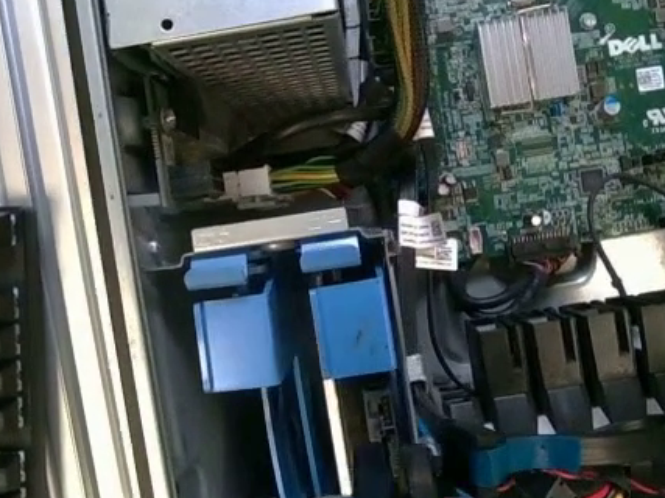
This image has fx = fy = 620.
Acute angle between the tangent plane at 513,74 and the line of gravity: 87°
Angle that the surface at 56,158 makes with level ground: 0°
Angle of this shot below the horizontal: 83°
